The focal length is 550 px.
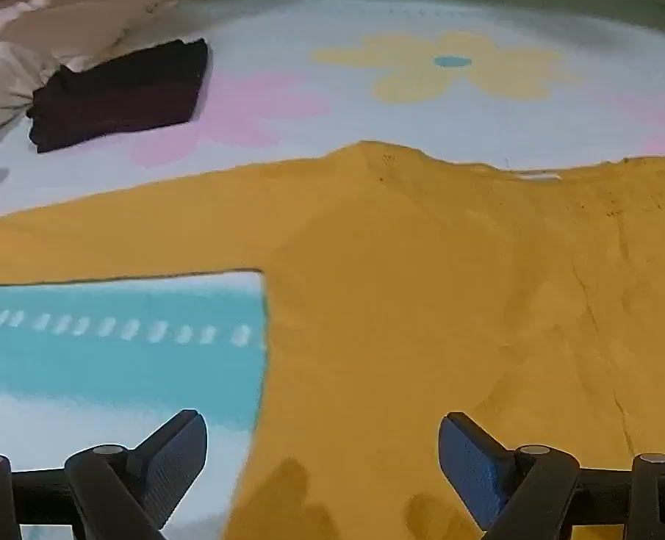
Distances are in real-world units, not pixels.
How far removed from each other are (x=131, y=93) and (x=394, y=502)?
0.55 metres

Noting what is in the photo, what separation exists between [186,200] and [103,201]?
0.262 ft

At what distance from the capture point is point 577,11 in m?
0.86

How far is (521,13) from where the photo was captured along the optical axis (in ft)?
2.72

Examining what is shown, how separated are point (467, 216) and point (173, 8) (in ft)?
2.58

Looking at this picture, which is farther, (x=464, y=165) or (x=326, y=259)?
(x=464, y=165)

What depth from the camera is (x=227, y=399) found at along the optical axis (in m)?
0.29

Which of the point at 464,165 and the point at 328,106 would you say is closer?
the point at 464,165

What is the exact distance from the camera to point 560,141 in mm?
501

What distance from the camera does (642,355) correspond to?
29.2 centimetres

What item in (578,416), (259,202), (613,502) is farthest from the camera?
(259,202)

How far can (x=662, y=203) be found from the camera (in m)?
0.40

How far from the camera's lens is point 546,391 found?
27.9 centimetres

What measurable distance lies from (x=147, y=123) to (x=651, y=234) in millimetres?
499

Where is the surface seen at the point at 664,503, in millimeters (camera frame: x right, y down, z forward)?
(61, 42, 80)

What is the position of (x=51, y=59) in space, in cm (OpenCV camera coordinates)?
(-40.3, -30.9, 67.7)

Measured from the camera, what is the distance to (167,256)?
1.254 ft

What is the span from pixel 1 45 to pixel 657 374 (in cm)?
82.3

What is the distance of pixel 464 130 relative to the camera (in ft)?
1.71

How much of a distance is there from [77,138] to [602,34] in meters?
0.80

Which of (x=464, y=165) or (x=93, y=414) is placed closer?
(x=93, y=414)

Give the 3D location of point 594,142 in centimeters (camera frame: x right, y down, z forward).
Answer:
(26.3, -13.1, 49.8)

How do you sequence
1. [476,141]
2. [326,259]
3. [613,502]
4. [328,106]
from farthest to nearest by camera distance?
[328,106] → [476,141] → [326,259] → [613,502]
